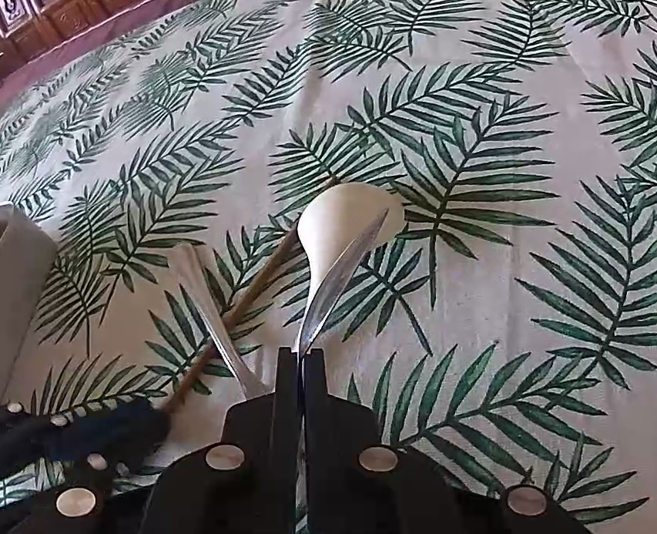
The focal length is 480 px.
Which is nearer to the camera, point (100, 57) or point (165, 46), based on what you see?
point (165, 46)

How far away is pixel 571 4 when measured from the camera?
30.2 cm

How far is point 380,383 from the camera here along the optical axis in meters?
0.198

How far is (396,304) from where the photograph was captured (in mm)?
217

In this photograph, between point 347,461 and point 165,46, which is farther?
point 165,46

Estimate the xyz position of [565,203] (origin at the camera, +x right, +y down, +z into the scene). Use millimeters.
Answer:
(118, -30, 213)

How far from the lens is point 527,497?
6.9 cm

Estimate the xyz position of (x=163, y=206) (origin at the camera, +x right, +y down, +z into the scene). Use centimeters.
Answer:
(-11.5, -4.2, 31.7)

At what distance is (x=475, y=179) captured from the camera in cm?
24.1

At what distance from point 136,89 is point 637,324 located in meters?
0.498

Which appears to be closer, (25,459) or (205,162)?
(25,459)

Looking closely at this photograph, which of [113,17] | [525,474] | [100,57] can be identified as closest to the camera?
[525,474]

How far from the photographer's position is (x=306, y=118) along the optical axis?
0.319 m

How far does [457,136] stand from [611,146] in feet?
0.299

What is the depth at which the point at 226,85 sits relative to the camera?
1.277ft

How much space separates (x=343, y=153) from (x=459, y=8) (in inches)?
7.40

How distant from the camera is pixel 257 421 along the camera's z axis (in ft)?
0.309

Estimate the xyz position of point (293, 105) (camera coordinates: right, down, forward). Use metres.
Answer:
(-0.025, -0.118, 0.333)

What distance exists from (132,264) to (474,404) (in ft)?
0.751

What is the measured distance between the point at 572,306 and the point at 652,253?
5.0cm

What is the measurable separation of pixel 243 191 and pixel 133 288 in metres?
0.094

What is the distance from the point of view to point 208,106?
0.377 metres

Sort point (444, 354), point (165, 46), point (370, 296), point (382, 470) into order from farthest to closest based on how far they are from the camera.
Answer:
point (165, 46), point (370, 296), point (444, 354), point (382, 470)
